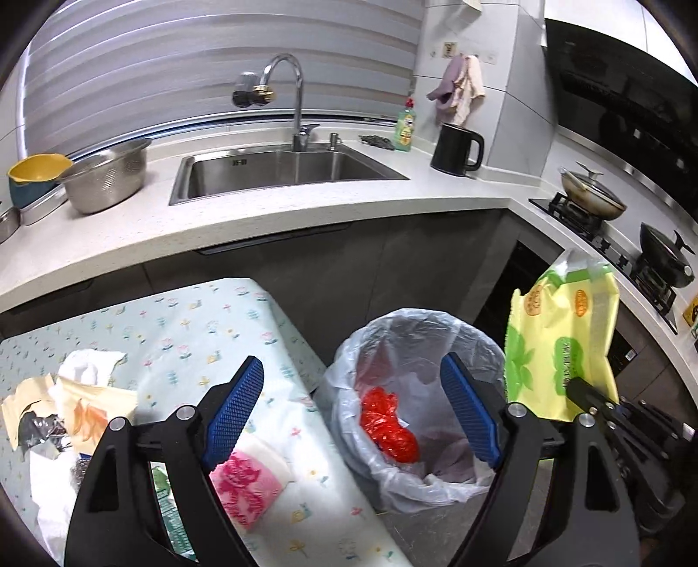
1. Looking at this photo, what's the depth of the bin at 419,349, in centimeters? Just the number.
40.0
2. Which is the closer of the two, pixel 440,155 or the table at 210,323?
table at 210,323
3. Which one is deeper in the image, pixel 214,414 or pixel 280,178?
pixel 280,178
